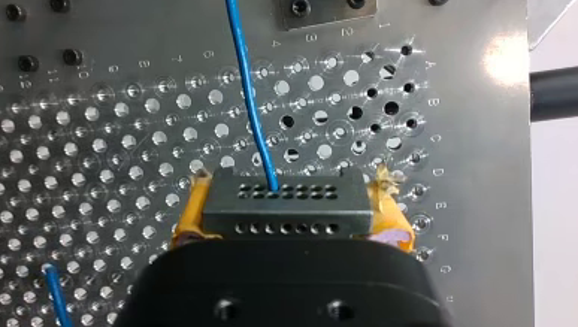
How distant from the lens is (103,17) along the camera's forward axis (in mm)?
264

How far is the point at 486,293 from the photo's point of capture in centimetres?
27.0

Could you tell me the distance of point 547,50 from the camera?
26.9 centimetres

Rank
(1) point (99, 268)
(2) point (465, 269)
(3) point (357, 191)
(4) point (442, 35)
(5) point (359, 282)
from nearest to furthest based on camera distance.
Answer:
(5) point (359, 282) < (3) point (357, 191) < (4) point (442, 35) < (2) point (465, 269) < (1) point (99, 268)

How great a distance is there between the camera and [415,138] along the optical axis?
0.255 metres

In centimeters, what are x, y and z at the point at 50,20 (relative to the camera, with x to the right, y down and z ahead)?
(-14.3, -8.6, 26.9)

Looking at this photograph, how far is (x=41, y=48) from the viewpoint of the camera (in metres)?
0.274

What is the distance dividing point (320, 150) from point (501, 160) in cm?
10.1

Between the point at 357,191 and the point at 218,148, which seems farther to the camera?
the point at 218,148

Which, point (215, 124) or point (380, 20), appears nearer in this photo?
point (380, 20)

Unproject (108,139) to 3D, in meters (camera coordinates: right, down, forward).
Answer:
(-0.114, -0.015, 0.281)

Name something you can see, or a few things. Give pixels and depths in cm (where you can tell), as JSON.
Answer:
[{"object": "connector", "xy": [283, 202], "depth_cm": 11.2}, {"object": "blue cable", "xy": [247, 79]}]

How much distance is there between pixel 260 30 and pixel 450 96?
0.366 ft

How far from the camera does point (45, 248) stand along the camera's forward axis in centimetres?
30.5

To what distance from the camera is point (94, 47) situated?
0.269 metres

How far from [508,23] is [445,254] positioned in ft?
0.437

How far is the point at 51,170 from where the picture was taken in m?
0.291

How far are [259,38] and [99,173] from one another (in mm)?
135
